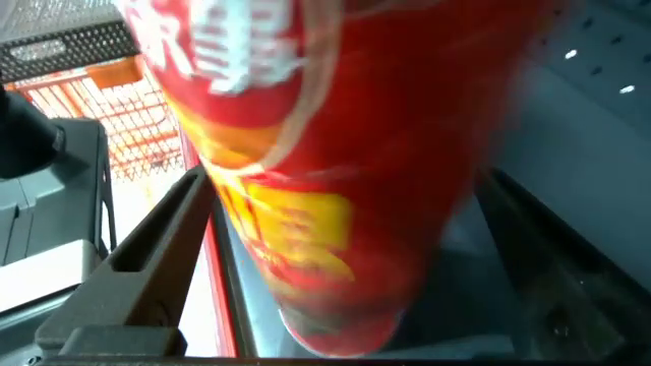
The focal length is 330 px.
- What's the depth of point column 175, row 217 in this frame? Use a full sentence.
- The distance between the lens and point column 175, row 217 is 9.5 cm.
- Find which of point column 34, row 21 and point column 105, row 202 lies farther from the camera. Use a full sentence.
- Out of point column 34, row 21 and point column 105, row 202, the one further from the camera is point column 34, row 21.
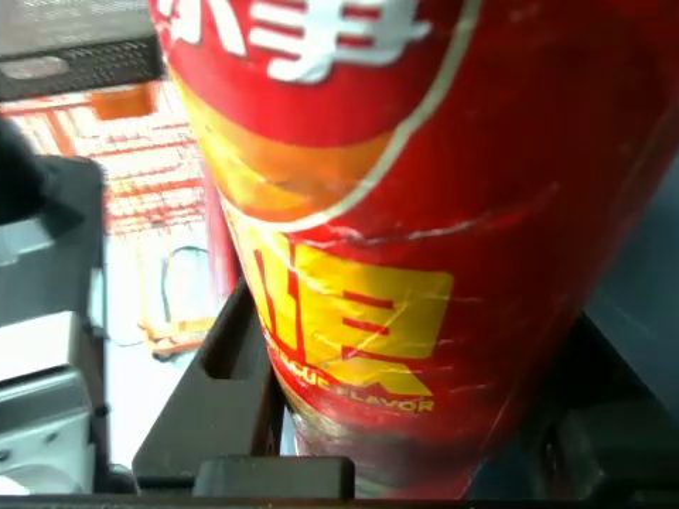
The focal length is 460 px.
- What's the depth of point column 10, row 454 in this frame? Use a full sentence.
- The distance between the lens and point column 10, row 454 is 32.8 cm.
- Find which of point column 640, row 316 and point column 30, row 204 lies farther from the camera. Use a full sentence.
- Out of point column 640, row 316 and point column 30, row 204, the one further from the camera is point column 30, row 204.
